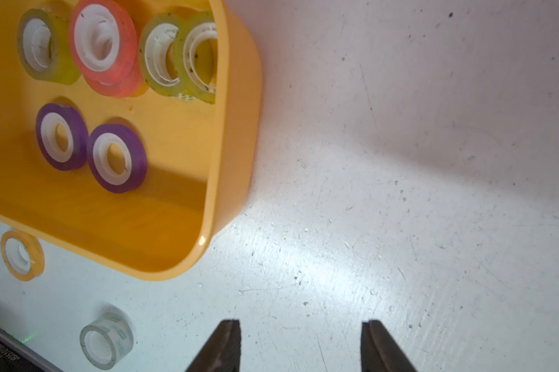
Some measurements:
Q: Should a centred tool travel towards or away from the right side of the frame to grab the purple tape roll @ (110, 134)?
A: Away from.
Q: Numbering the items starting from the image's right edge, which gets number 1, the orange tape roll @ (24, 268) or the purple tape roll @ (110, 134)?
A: The purple tape roll.
